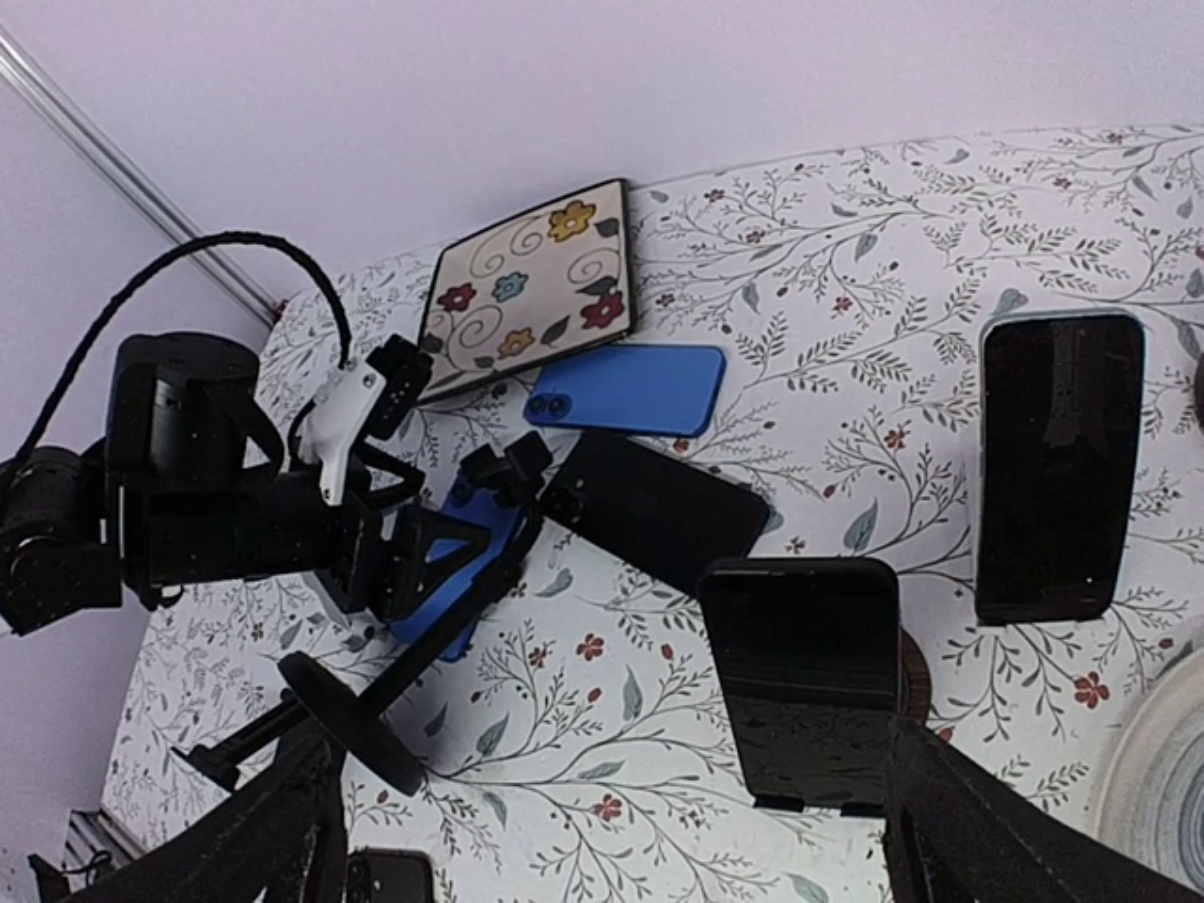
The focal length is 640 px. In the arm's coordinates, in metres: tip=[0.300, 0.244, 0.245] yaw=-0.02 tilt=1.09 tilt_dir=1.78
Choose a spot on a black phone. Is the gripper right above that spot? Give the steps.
Black phone: pixel (1060, 375)
Where the gripper would land: (806, 801)
Error right in the image ≈ 0.141 m
Error up in the image ≈ 0.125 m
Image right, in the arm's axes = (cos(yaw), sin(yaw)) = (cos(-0.02), sin(-0.02)) = (1.000, -0.020)
Image up, in the arm's axes = (-sin(yaw), cos(yaw)) = (0.020, 1.000)
Move = error right × image right + error up × image up = 0.141 × (1.000, -0.020) + 0.125 × (0.020, 1.000) = (0.143, 0.122) m
Target = tip + move = (0.300, 0.244) + (0.143, 0.122) = (0.443, 0.366) m
Length of the move = √(0.143² + 0.122²) = 0.188 m
Lined up (within 0.02 m)? 0.188 ≥ 0.02, so no
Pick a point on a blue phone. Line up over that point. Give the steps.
Blue phone: pixel (649, 390)
Where the gripper would land: (806, 801)
Error right in the image ≈ -0.067 m
Error up in the image ≈ 0.273 m
Image right, in the arm's axes = (cos(yaw), sin(yaw)) = (cos(-0.02), sin(-0.02)) = (1.000, -0.020)
Image up, in the arm's axes = (-sin(yaw), cos(yaw)) = (0.020, 1.000)
Move = error right × image right + error up × image up = -0.067 × (1.000, -0.020) + 0.273 × (0.020, 1.000) = (-0.062, 0.274) m
Target = tip + move = (0.300, 0.244) + (-0.062, 0.274) = (0.238, 0.518) m
Length of the move = √((-0.062)² + 0.274²) = 0.281 m
Lined up before moving (within 0.02 m)? 0.281 ≥ 0.02, so no
